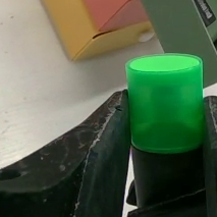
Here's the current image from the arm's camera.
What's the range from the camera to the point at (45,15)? 48.9 centimetres
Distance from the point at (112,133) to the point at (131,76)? 2.8 centimetres
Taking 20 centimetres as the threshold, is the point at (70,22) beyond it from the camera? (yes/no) Yes
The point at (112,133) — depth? 11.7 centimetres
